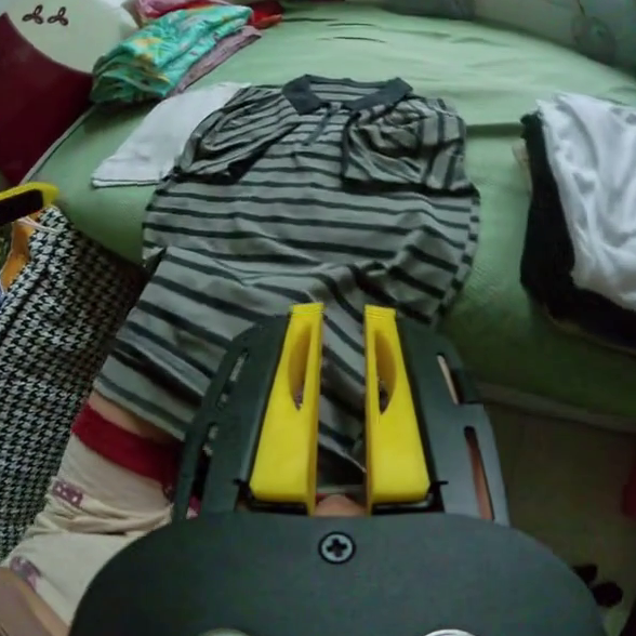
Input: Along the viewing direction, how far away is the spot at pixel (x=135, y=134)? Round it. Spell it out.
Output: sixty-four centimetres
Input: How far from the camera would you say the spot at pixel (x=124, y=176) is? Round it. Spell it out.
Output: fifty-seven centimetres
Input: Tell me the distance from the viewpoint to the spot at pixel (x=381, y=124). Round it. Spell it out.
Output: forty-seven centimetres
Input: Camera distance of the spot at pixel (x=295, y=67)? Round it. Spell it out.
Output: sixty-eight centimetres
